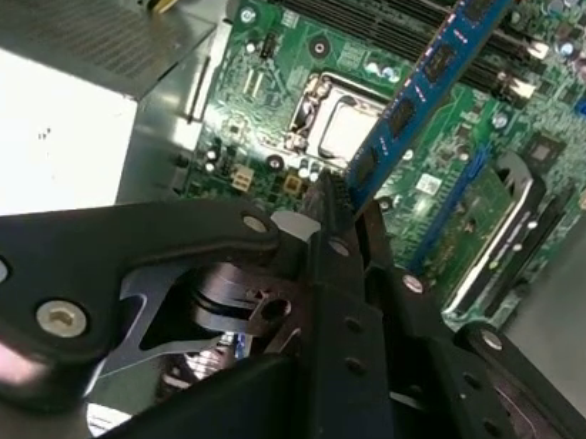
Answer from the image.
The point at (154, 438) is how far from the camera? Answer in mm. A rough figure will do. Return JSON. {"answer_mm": 67}
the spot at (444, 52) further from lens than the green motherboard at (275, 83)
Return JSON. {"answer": false}
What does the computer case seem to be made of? Bare, silvery metal
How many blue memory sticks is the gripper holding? The gripper is holding one blue memory stick.
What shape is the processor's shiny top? Square
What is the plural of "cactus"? The plural of "cactus" is "cacti" or "cactuses".
